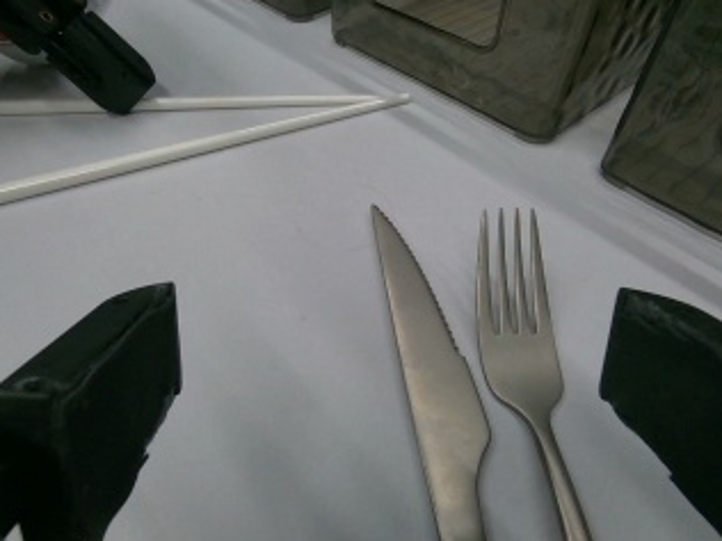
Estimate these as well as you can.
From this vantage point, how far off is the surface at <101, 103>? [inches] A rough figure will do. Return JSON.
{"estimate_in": 9}
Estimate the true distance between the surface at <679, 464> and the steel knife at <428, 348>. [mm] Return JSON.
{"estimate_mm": 85}
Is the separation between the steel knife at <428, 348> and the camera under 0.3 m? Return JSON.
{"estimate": true}
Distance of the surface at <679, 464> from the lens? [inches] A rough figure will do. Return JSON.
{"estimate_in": 3}
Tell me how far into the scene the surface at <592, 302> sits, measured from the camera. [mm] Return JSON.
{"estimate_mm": 169}
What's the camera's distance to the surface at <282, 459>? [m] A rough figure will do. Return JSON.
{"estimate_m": 0.14}
